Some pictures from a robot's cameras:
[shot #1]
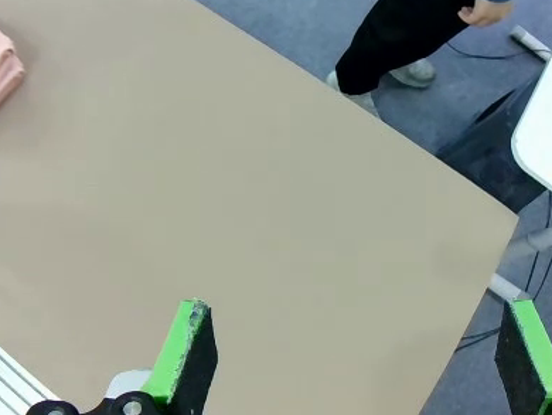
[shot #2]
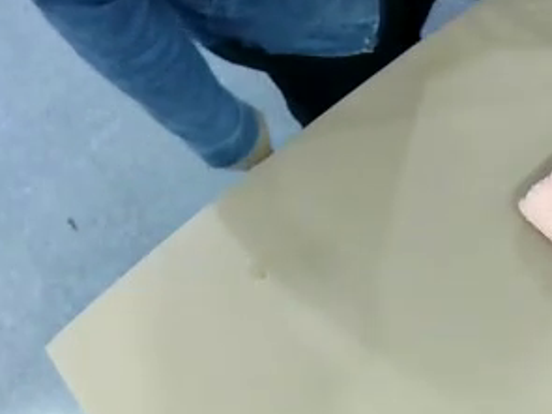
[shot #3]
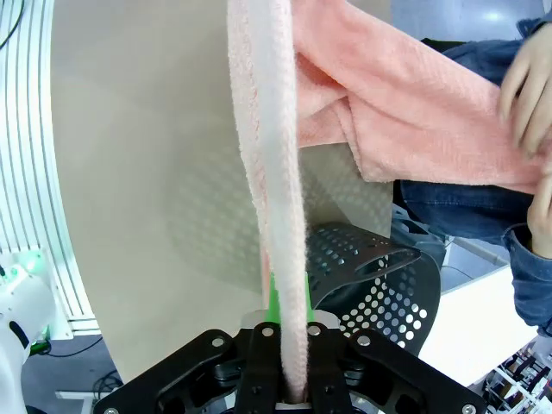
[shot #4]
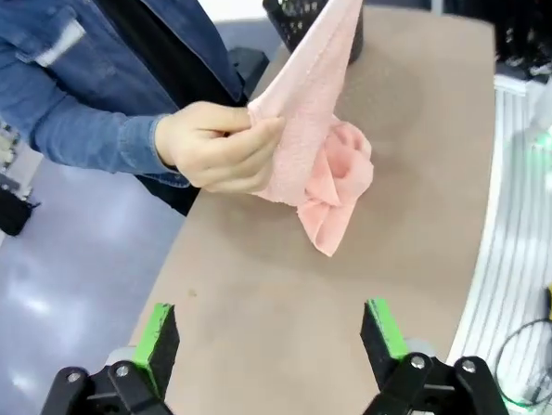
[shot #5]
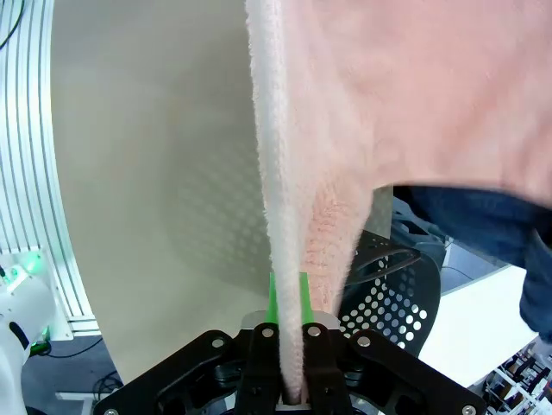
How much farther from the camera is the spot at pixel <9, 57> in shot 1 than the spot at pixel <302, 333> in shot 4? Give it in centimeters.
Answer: 11.5 centimetres
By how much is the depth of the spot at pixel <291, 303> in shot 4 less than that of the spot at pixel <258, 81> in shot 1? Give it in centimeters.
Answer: 16.4 centimetres
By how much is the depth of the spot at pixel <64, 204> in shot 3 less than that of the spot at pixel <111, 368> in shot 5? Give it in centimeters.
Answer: 110.5 centimetres
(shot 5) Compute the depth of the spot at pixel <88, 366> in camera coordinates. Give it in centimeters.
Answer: 148.4 centimetres
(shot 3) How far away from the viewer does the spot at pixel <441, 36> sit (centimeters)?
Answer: 148.8 centimetres
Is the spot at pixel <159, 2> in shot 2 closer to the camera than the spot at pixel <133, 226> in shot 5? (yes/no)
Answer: No
